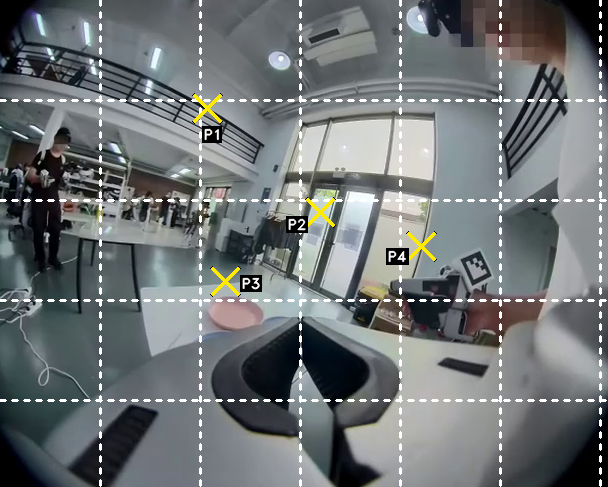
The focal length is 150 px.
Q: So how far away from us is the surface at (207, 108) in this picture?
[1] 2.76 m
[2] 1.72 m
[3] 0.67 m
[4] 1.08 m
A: [1] 2.76 m
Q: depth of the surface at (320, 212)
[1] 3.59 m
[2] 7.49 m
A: [1] 3.59 m
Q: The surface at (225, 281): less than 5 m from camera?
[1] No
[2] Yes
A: [2] Yes
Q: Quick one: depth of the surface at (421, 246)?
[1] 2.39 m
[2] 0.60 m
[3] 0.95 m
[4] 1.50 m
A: [1] 2.39 m
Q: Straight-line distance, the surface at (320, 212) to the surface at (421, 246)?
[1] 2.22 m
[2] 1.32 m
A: [1] 2.22 m
